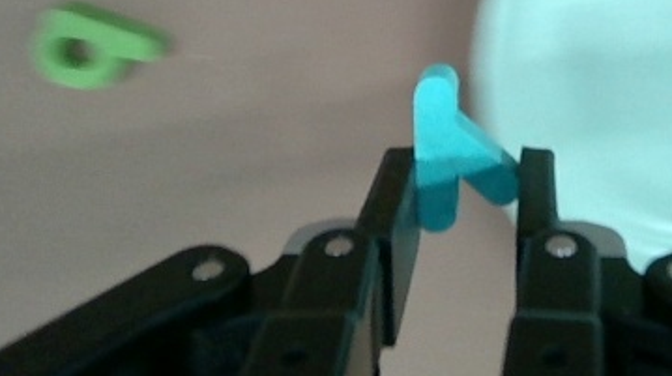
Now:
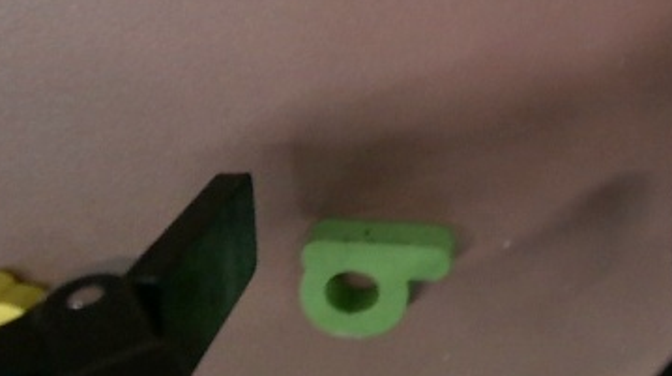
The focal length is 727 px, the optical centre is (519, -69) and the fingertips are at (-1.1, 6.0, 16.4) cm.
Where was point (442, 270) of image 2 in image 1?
[151, 57]
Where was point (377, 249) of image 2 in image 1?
[104, 28]
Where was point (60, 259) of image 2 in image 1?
out of view
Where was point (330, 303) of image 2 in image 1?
[51, 56]
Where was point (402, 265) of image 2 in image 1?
[119, 44]
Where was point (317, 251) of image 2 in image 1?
[55, 16]
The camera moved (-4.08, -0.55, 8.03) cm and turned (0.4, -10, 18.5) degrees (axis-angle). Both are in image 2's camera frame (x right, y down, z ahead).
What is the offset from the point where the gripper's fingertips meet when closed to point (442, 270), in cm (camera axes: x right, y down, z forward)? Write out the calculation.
In image 1: (151, 57)
Lens distortion: small
Corrected for the turn = (151, 57) rotated by (-0.4, 10, -18.5) degrees = (351, 138)
Parallax in y = 138 - 270 = -132 px
Pixels from centre = 138 - (-69) = 207 px
Depth = (focal length · move down - pixels from centre · move ahead) / parallax = (727 · (-0.55) - 207 · 8.03) / (-132) = (-399.85 - 1662.21) / (-132) = -2062.06 / (-132) = 15.6 cm
Right of the camera = (x - centre x) · depth / focal length = (442 - 519) · 15.6 / 727 = -1.7 cm
Down from the camera = (y - centre y) · depth / focal length = (270 - (-69)) · 15.6 / 727 = 7.3 cm
From the fingertips = (right, down, depth) - fingertips = (-1.7, 7.3, 15.6) - (-1.1, 6.0, 16.4) = (-0.6, 1.3, -0.8) cm
Between the fingers? maybe
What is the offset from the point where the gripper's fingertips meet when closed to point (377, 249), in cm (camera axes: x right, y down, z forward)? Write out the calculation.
In image 1: (104, 28)
Lens distortion: small
Corrected for the turn = (104, 28) rotated by (-0.4, 10, -18.5) degrees = (304, 124)
Parallax in y = 124 - 249 = -125 px
Pixels from centre = 124 - (-69) = 193 px
Depth = (focal length · move down - pixels from centre · move ahead) / parallax = (727 · (-0.55) - 193 · 8.03) / (-125) = (-399.85 - 1549.79) / (-125) = -1949.64 / (-125) = 15.6 cm
Right of the camera = (x - centre x) · depth / focal length = (377 - 519) · 15.6 / 727 = -3.0 cm
Down from the camera = (y - centre y) · depth / focal length = (249 - (-69)) · 15.6 / 727 = 6.8 cm
From the fingertips = (right, down, depth) - fingertips = (-3.0, 6.8, 15.6) - (-1.1, 6.0, 16.4) = (-1.9, 0.8, -0.8) cm
Between the fingers? maybe
